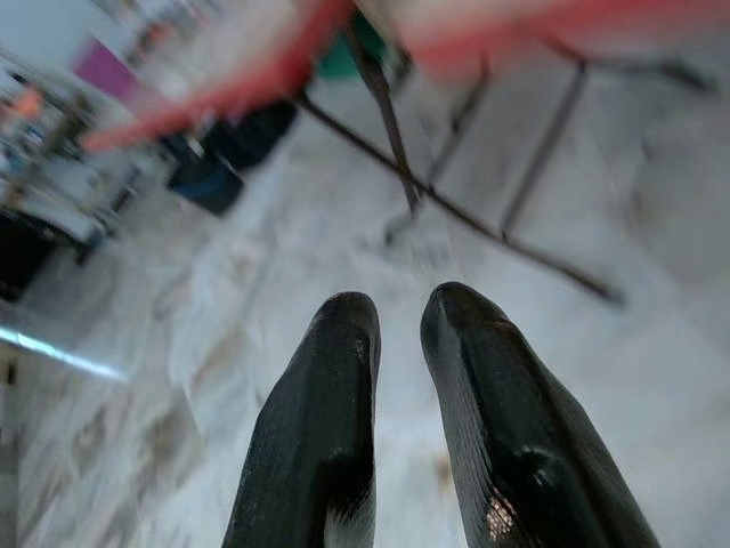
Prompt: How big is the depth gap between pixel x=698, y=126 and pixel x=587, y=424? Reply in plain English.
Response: It's 81.2 centimetres deeper.

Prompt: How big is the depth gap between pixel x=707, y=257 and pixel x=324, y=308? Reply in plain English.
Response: It's 70.2 centimetres deeper.

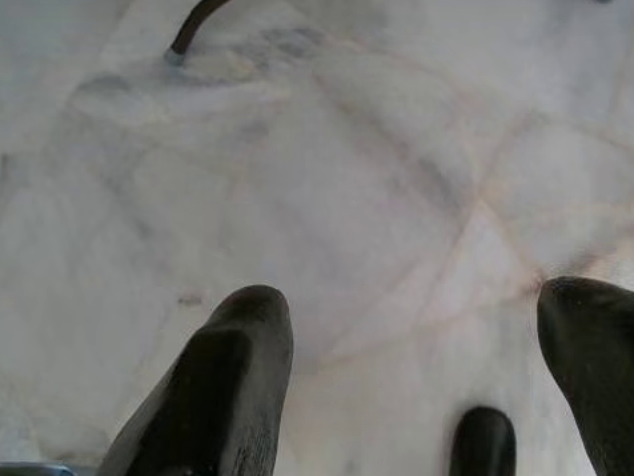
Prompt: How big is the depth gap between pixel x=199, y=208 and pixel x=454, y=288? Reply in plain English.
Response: It's 11.6 centimetres deeper.

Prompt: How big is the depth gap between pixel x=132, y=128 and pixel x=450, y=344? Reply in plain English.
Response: It's 21.0 centimetres deeper.

